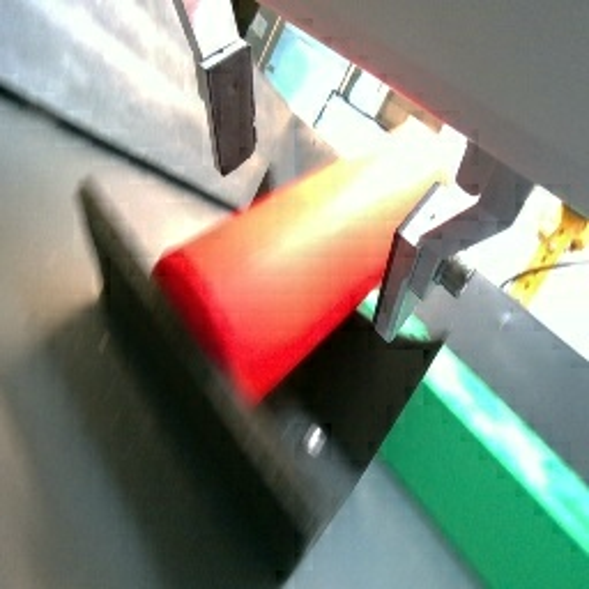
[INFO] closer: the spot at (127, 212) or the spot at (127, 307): the spot at (127, 307)
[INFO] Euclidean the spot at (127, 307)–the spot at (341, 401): 10.7 centimeters
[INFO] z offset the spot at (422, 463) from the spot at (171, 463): 9.4 centimeters
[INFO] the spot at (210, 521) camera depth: 11.3 centimeters
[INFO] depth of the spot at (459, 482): 20.3 centimeters
